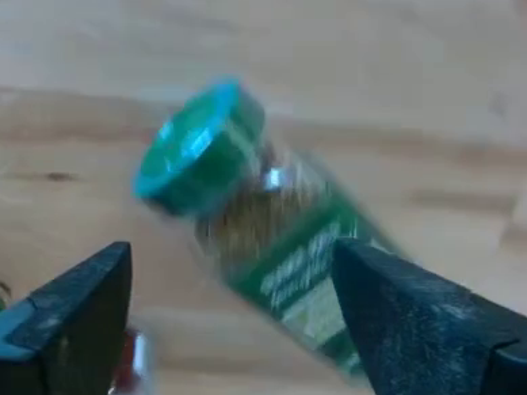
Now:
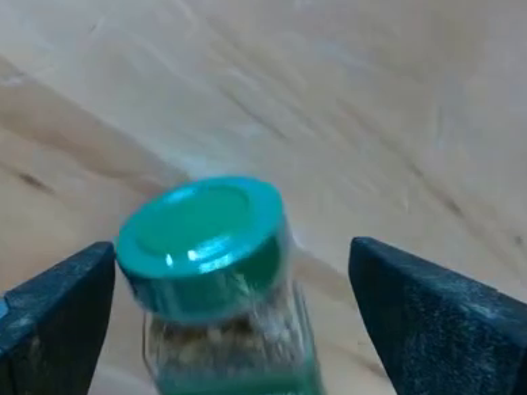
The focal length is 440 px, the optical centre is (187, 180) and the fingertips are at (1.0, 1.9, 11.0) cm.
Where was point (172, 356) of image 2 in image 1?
[224, 250]
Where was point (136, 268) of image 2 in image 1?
[149, 189]
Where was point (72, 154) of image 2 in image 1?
[78, 136]
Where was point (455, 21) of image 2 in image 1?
out of view
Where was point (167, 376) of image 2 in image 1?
[228, 269]
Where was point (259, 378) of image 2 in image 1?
[300, 224]
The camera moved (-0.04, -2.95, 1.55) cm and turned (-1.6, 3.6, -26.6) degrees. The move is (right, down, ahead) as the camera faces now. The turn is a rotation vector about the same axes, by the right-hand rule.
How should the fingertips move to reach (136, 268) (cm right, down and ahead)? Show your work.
Match in image 1: (149, 189)
Lens distortion: small
Without the rotation = (149, 189) rotated by (1.6, -3.6, 26.6) degrees = (125, 153)
Parallax in y = 153 - 268 = -115 px
Pixels from centre = 153 - 180 = -27 px
Depth = (focal length * move down - pixels from centre * move ahead) / parallax = (440 * (-2.95) - (-27) * 1.55) / (-115) = (-1298 - (-41.85)) / (-115) = -1256.15 / (-115) = 10.9 cm
Right of the camera = (x - centre x) * depth / focal length = (136 - 187) * 10.9 / 440 = -1.3 cm
Down from the camera = (y - centre y) * depth / focal length = (268 - 180) * 10.9 / 440 = 2.2 cm
From the fingertips = (right, down, depth) - fingertips = (-1.3, 2.2, 10.9) - (1.0, 1.9, 11.0) = (-2.3, 0.3, -0.1) cm
Between the fingers? maybe
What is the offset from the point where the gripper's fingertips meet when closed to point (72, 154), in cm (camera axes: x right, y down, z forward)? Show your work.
Match in image 1: (78, 136)
Lens distortion: small
Without the rotation = (78, 136) rotated by (1.6, -3.6, 26.6) degrees = (84, 72)
Parallax in y = 72 - 154 = -82 px
Pixels from centre = 72 - 180 = -108 px
Depth = (focal length * move down - pixels from centre * move ahead) / parallax = (440 * (-2.95) - (-108) * 1.55) / (-82) = (-1298 - (-167.4)) / (-82) = -1130.6 / (-82) = 13.8 cm
Right of the camera = (x - centre x) * depth / focal length = (72 - 187) * 13.8 / 440 = -3.6 cm
Down from the camera = (y - centre y) * depth / focal length = (154 - 180) * 13.8 / 440 = -0.8 cm
From the fingertips = (right, down, depth) - fingertips = (-3.6, -0.8, 13.8) - (1.0, 1.9, 11.0) = (-4.6, -2.7, 2.8) cm
Between the fingers? no
